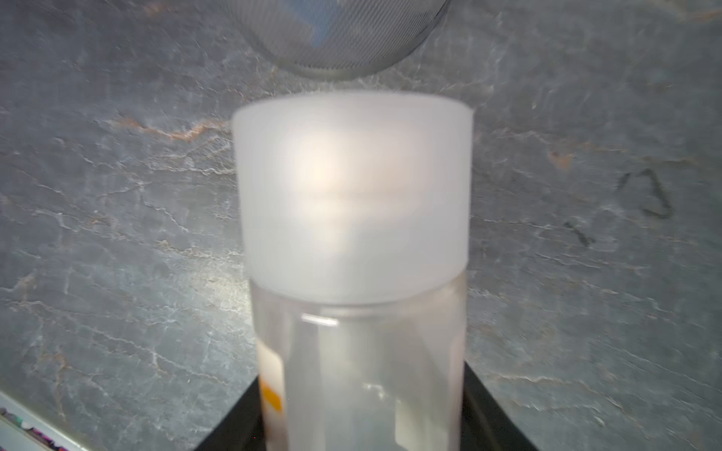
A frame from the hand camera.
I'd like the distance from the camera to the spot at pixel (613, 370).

Close to 20.8cm.

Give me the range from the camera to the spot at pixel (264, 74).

22.6cm from the camera.

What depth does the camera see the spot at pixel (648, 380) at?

The camera is 20.7cm from the spot at pixel (648, 380).

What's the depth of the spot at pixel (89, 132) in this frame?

Maybe 23.1cm.

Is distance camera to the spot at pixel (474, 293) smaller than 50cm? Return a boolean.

true

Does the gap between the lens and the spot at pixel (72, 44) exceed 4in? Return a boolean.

true

